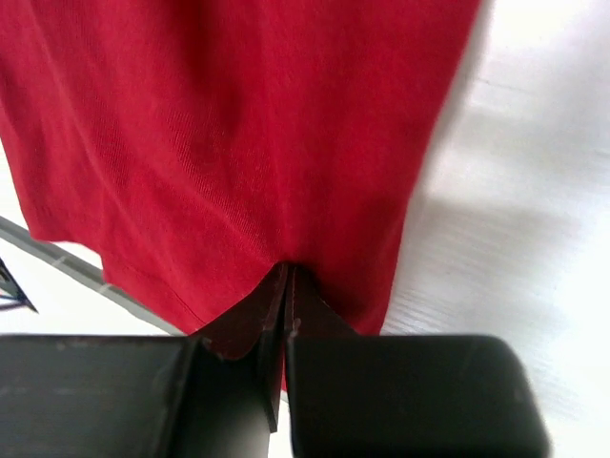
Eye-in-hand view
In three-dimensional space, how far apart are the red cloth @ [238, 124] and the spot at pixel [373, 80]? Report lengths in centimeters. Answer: 4.9
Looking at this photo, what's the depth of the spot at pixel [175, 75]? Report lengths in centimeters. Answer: 12.2
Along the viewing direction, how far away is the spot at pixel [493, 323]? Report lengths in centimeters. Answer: 12.0
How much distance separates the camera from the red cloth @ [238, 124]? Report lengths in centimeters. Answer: 12.4
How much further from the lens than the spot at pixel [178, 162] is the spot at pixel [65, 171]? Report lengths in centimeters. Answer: 5.7
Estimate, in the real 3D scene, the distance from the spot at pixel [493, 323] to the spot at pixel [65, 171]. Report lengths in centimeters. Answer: 21.1
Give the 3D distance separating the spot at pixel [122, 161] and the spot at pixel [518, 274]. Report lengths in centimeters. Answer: 15.7
